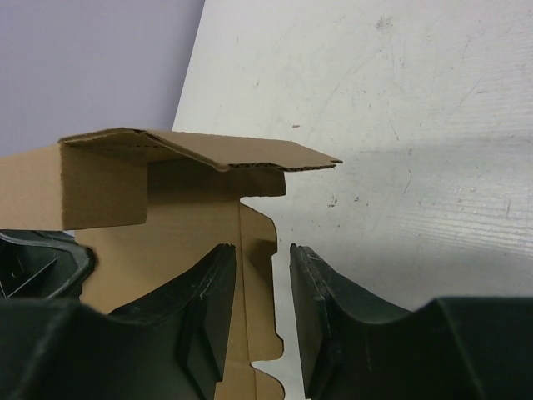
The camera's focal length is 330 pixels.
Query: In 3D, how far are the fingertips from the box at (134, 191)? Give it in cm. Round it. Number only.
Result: 6
